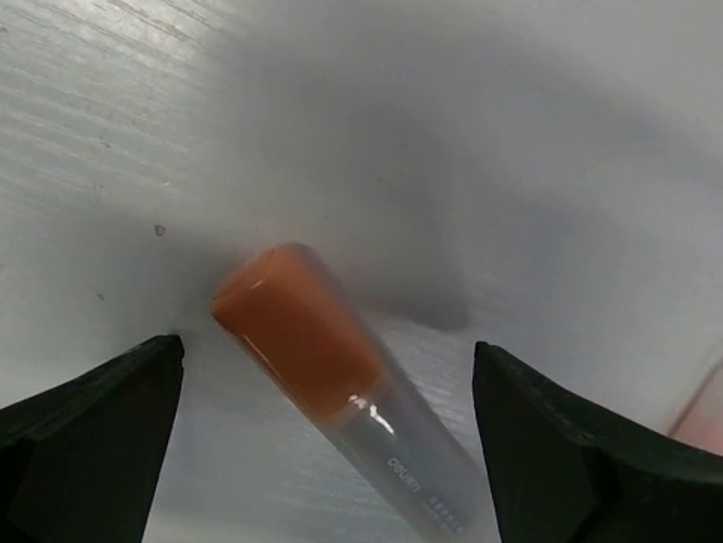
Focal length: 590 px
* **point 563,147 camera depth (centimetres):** 15.1
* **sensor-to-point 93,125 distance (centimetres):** 13.3
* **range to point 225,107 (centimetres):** 13.6
